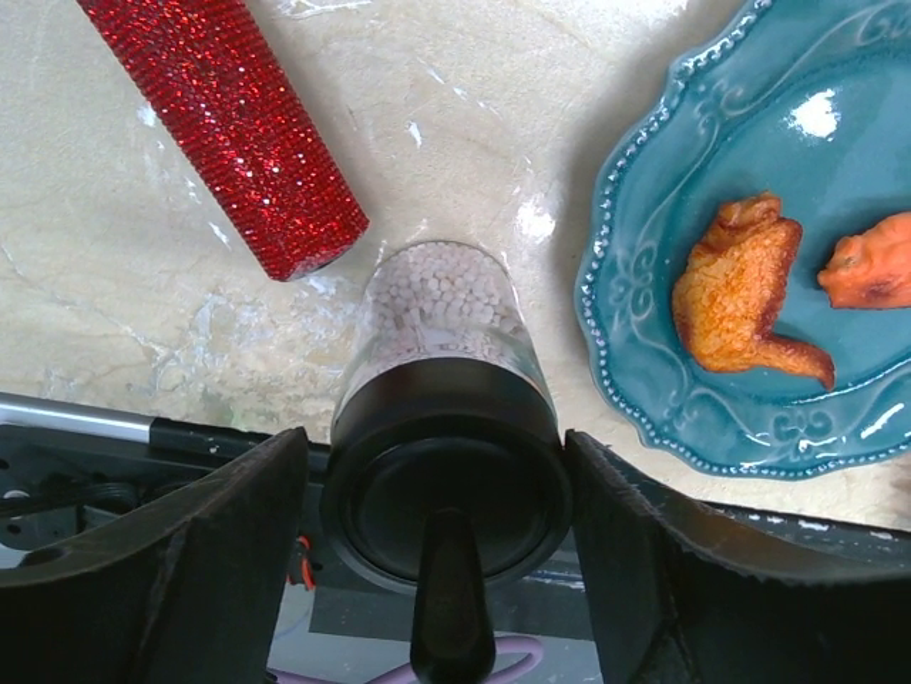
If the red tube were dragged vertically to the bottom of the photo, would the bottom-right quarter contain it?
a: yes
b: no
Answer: b
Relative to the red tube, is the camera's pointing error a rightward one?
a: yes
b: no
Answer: a
